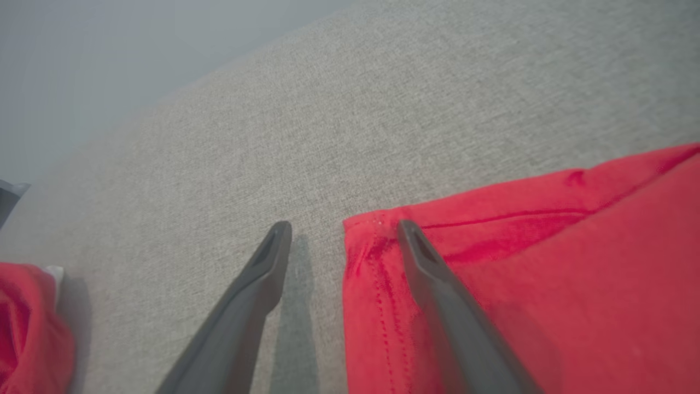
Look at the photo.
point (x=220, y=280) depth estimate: 11.1 cm
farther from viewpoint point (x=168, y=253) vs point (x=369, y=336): point (x=168, y=253)
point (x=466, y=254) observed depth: 8.7 cm
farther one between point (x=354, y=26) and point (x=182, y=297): point (x=354, y=26)
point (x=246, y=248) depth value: 11.5 cm
